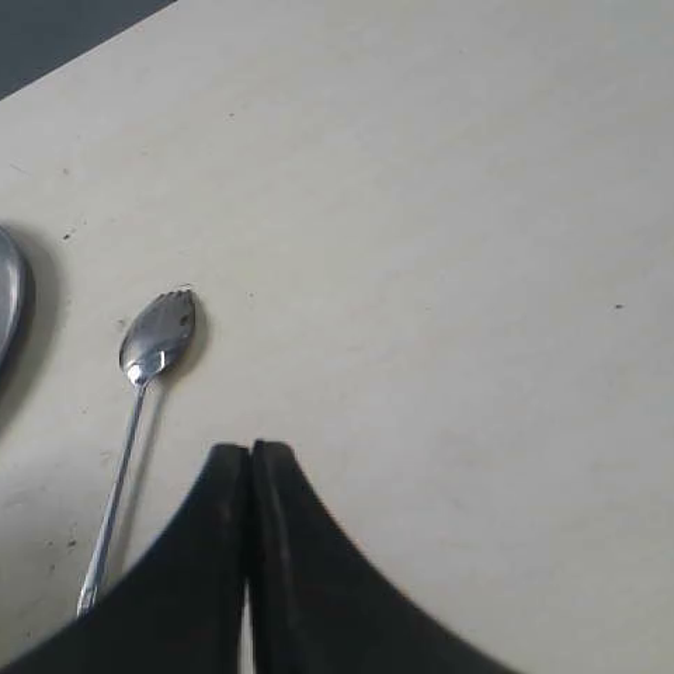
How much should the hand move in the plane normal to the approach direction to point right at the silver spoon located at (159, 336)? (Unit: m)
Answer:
left 0.044 and down 0.064
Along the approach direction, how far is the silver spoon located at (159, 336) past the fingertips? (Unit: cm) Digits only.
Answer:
21.5
